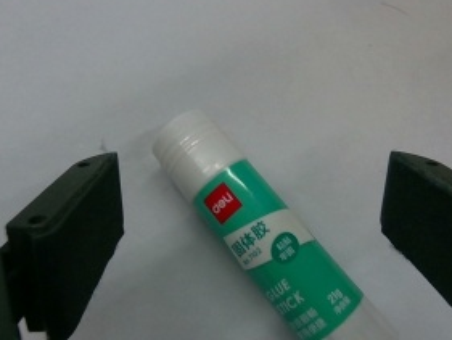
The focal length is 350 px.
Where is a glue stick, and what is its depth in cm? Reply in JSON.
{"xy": [324, 306], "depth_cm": 10.1}
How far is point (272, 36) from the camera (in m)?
0.174
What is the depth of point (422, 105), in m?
0.159
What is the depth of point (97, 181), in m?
0.083
